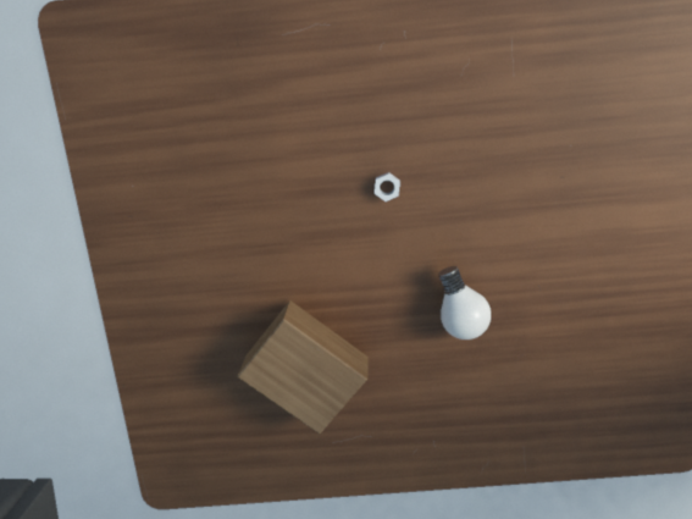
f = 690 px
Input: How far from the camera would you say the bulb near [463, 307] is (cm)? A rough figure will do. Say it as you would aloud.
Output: Thirty-seven centimetres.
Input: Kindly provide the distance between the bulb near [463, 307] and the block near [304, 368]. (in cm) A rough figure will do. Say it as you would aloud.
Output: Nine centimetres.
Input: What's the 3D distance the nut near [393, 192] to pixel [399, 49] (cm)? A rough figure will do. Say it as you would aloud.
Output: Seven centimetres.
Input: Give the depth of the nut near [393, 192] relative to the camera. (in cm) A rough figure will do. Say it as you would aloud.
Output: Thirty-seven centimetres.
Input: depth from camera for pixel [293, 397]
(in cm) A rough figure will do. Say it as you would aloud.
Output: Thirty-eight centimetres.
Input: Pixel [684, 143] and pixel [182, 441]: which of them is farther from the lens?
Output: Pixel [182, 441].
